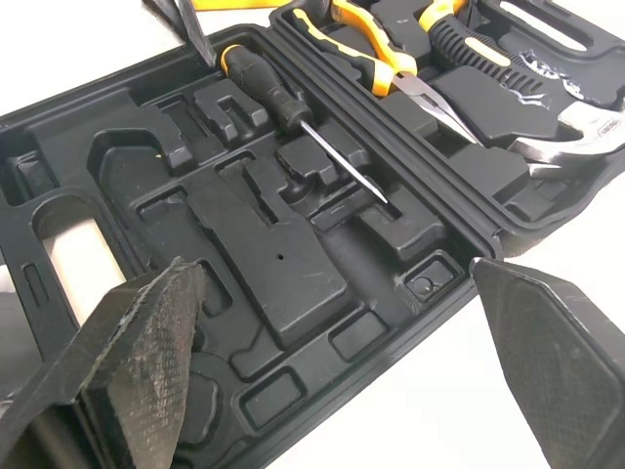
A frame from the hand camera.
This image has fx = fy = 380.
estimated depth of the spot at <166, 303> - 73 mm
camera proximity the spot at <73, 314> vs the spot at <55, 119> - the spot at <73, 314>
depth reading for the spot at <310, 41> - 255 mm
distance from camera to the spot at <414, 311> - 182 mm
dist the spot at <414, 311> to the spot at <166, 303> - 134 mm
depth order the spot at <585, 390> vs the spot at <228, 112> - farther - the spot at <228, 112>
